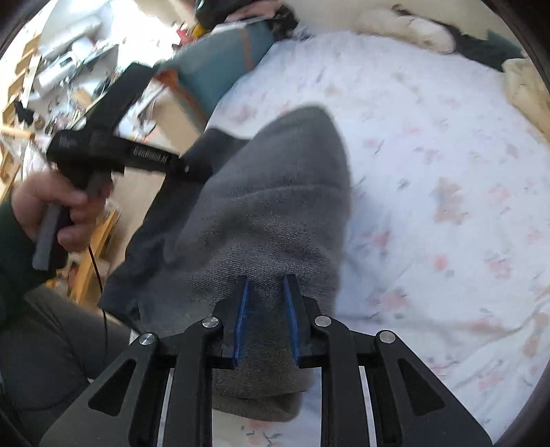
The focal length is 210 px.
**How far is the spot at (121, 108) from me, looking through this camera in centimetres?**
I'd estimate 13.7 cm.

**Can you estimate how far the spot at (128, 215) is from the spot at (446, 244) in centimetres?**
About 166.4 cm.

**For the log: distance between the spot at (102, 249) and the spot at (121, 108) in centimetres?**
~145.1 cm

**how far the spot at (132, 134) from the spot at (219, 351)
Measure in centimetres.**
approx 281.6 cm

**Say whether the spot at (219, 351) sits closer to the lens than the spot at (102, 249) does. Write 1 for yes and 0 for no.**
1

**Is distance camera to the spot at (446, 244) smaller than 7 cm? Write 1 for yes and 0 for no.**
0

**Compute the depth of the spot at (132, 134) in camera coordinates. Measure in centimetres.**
Maybe 203.1 cm.

